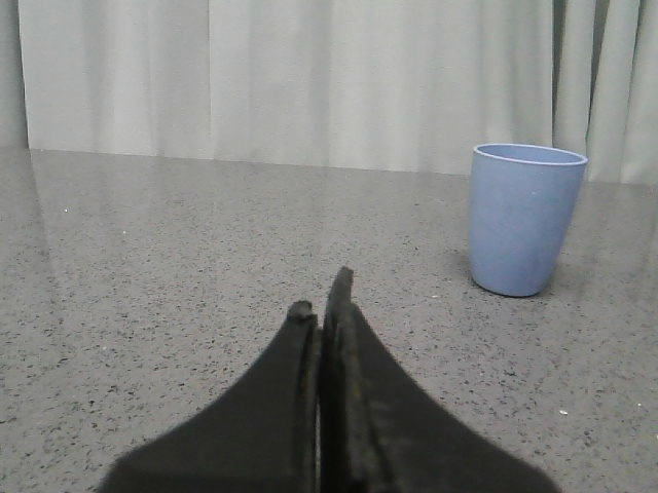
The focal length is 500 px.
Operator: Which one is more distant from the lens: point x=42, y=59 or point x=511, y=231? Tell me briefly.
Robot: Point x=42, y=59, I'd say.
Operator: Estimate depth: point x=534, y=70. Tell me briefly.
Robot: It's 72.5 cm away.
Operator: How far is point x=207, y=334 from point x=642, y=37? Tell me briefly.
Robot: Roughly 74.4 cm.
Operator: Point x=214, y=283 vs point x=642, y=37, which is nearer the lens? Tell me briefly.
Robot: The closer one is point x=214, y=283.
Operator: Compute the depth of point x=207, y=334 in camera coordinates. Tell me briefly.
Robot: Maybe 31.4 cm.
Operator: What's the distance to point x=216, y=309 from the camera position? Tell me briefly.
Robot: Estimated at 34.4 cm.
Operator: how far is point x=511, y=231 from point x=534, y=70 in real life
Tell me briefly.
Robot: Straight line: 45.9 cm.
